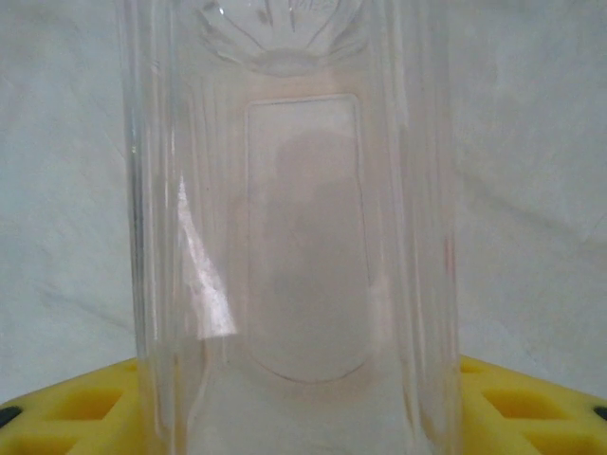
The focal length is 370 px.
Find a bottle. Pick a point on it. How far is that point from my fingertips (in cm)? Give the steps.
Where the fingertips would meet: pixel (305, 369), depth ~ 9.3 cm
Bottle: pixel (287, 120), depth ~ 26.2 cm
Forward = object depth - fingertip depth = 26.2 - 9.3 = 16.9 cm
Right of the fingertips ~ -0.9 cm
Down from the fingertips ~ -11.1 cm
Distance = sqrt(forward**2 + right**2 + down**2) = sqrt(16.9**2 + (-0.9)**2 + (-11.1)**2) = 20.2 cm
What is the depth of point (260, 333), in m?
0.230
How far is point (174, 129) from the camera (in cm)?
26.6
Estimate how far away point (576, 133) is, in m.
0.234
